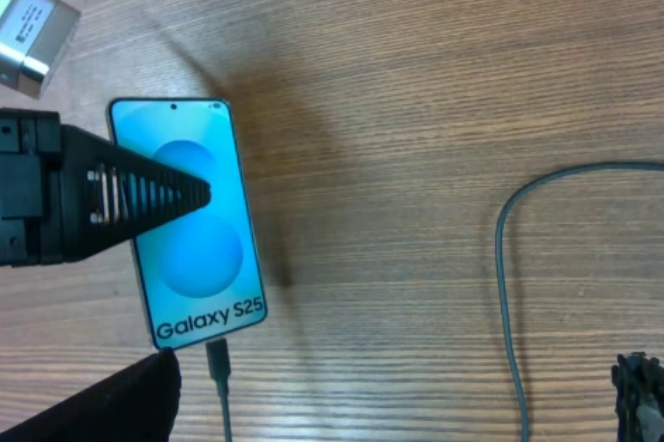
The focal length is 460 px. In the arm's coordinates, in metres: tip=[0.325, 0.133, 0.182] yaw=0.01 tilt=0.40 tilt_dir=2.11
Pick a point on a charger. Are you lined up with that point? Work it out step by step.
Charger: pixel (501, 262)
Where the gripper would land: (466, 241)
Error right in the image ~ 0.022 m
Error up in the image ~ -0.011 m
Image right, in the arm's axes = (cos(yaw), sin(yaw)) = (cos(0.01), sin(0.01)) = (1.000, 0.010)
Image up, in the arm's axes = (-sin(yaw), cos(yaw)) = (-0.010, 1.000)
Move = error right * image right + error up * image up = 0.022 * (1.000, 0.010) + (-0.011) * (-0.010, 1.000) = (0.022, -0.011) m
New position = tip + move = (0.325, 0.133) + (0.022, -0.011) = (0.347, 0.122) m
Distance to move = sqrt(0.022**2 + (-0.011)**2) = 0.025 m
Lined up (within 0.02 m)? 0.025 >= 0.02, so no
